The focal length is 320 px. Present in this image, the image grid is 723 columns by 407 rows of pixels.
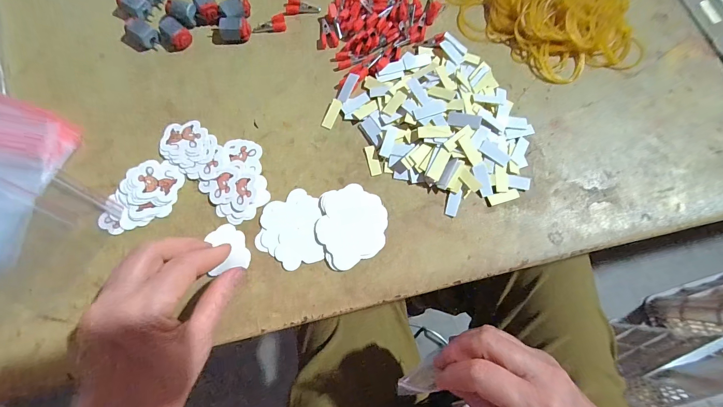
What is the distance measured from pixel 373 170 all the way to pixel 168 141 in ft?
0.626

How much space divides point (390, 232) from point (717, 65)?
13.67 inches

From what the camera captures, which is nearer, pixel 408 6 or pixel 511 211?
pixel 511 211

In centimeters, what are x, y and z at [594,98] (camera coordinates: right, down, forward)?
(22.0, -10.0, 30.5)

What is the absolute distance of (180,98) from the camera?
1.024 feet

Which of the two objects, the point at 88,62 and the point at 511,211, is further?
the point at 88,62

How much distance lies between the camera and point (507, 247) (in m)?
0.279

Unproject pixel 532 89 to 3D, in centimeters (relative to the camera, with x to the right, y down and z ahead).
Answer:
(16.5, -10.9, 31.0)

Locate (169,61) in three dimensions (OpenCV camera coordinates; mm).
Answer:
(-191, -141, 321)

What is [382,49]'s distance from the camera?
31.8 centimetres

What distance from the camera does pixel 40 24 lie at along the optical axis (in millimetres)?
331

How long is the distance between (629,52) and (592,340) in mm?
312

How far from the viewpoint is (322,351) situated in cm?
36.8

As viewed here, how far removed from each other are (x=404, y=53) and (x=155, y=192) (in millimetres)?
265

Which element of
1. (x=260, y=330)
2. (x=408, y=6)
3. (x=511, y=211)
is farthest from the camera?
(x=408, y=6)

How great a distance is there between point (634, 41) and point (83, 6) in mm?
557

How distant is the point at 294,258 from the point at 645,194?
12.37 inches

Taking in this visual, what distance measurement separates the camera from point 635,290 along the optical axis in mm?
1045

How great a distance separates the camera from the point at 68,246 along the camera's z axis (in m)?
0.275

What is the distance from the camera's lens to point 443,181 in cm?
28.0

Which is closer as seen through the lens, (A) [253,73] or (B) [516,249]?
(B) [516,249]

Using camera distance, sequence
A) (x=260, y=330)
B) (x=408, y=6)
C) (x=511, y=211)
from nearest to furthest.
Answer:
(x=260, y=330) → (x=511, y=211) → (x=408, y=6)

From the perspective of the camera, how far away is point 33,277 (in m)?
0.270
